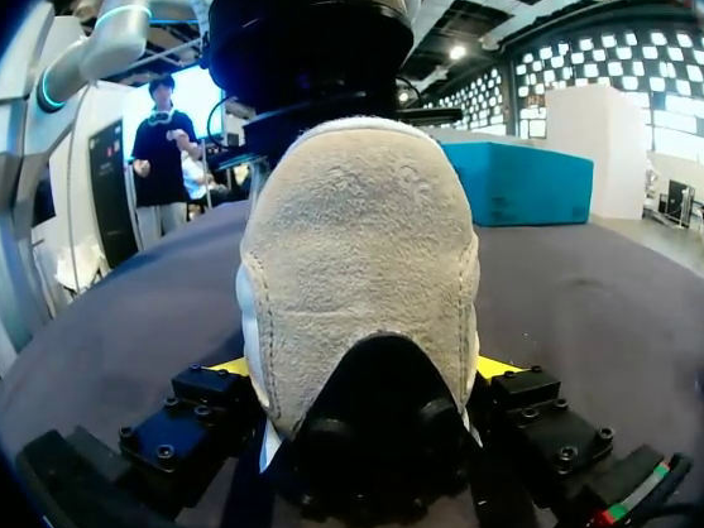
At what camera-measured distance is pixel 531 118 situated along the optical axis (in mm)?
4149

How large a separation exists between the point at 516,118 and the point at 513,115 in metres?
0.101

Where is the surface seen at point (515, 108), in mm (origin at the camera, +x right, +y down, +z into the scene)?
(3678, -3572, 4461)

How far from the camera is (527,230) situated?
364 millimetres

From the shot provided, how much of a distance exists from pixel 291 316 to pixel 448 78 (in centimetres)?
792.7

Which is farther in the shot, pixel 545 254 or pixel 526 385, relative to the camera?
pixel 545 254

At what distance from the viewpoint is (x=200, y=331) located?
18.4 centimetres

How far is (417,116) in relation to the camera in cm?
12.6

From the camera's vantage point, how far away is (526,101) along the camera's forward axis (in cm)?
411.3

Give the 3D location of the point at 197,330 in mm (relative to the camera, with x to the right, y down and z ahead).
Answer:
(-126, 54, 185)

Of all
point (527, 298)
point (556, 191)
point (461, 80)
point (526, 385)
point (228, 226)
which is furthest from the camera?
point (461, 80)

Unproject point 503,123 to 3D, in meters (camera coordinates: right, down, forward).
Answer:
(3.538, -3.329, 4.888)

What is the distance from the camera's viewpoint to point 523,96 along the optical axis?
4.127 m

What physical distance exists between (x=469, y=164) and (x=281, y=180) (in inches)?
17.09

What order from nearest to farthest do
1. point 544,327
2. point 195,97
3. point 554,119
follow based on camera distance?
point 544,327 → point 195,97 → point 554,119

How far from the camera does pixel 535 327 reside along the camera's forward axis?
6.19 inches

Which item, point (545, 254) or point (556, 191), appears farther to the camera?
point (556, 191)

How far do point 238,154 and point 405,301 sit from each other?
11.6 centimetres

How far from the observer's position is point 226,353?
16.1cm

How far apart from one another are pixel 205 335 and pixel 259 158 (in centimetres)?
14.1

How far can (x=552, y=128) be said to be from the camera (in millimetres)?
3763

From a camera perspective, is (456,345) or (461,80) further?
(461,80)

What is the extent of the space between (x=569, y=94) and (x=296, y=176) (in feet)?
20.155
